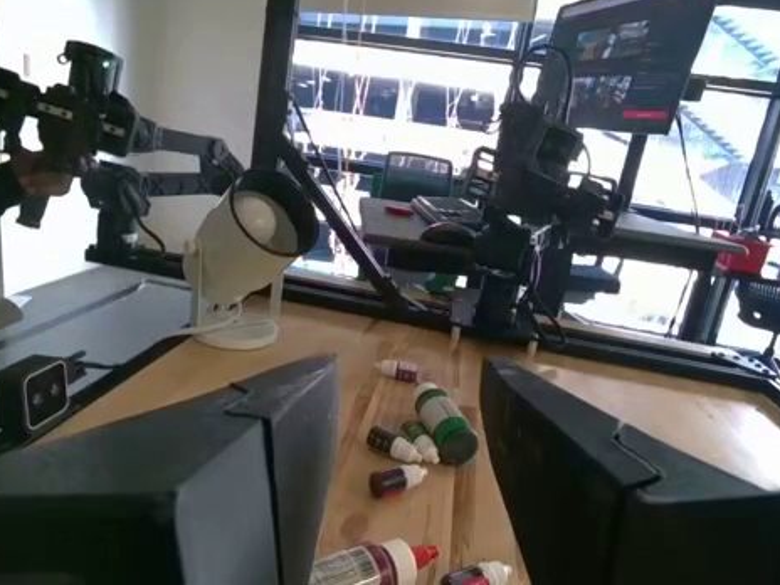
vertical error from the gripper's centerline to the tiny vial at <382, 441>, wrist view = 9 inches down
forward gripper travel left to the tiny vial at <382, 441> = 11 inches
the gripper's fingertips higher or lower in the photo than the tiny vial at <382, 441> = higher
